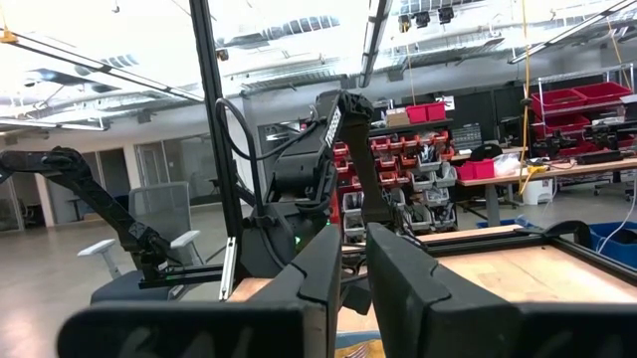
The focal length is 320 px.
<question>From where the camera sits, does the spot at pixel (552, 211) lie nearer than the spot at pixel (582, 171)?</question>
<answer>no</answer>
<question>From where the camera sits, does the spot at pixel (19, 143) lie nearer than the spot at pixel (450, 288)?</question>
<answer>no</answer>
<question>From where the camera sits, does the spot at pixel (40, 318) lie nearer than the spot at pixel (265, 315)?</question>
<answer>no</answer>
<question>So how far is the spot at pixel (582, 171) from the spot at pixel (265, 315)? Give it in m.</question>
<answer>2.65 m</answer>
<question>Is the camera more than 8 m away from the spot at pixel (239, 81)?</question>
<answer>no</answer>
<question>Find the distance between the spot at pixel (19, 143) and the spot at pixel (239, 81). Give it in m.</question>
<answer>3.16 m</answer>
